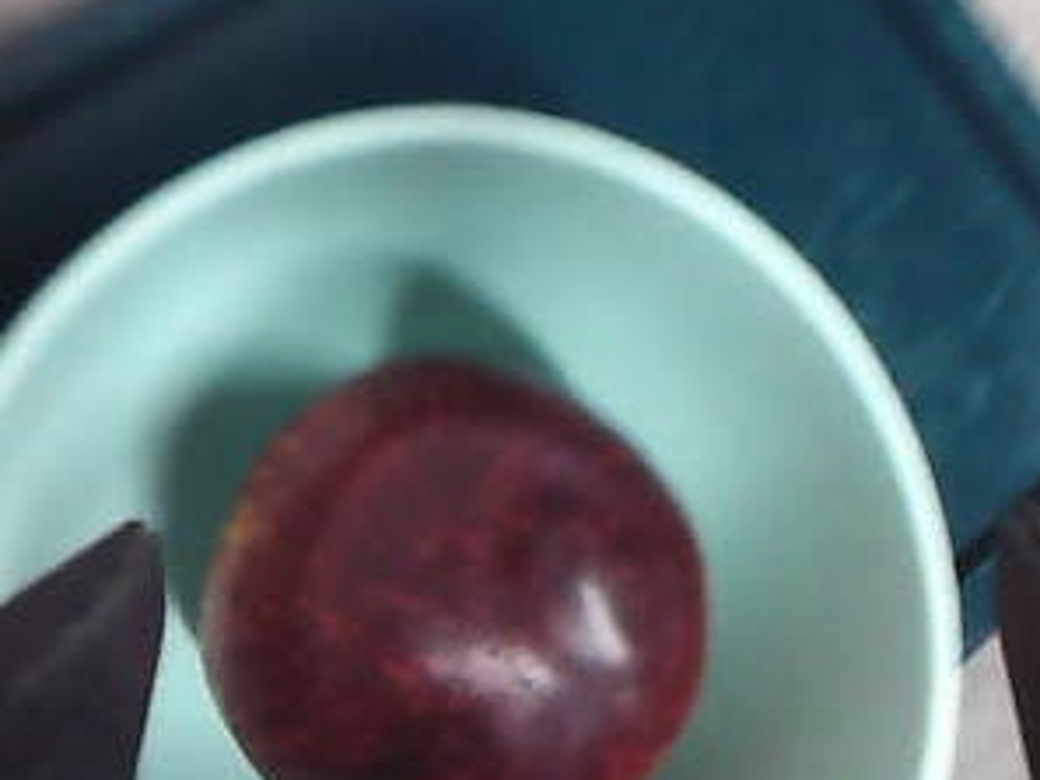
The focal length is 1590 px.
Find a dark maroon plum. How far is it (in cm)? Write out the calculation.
Location: (456, 596)
Edges: (243, 496), (676, 733)
Span in pixels = √((676 - 243)² + (733 - 496)²) = 494 px
Real span ≈ 6.0 cm
Distance = focal length · real span / span in pixels = 1590 · 6.0 / 494 = 19.3 cm
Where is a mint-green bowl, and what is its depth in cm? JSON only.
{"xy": [330, 246], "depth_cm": 23.0}
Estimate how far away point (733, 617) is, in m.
0.228
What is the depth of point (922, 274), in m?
0.280
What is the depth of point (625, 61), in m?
0.274
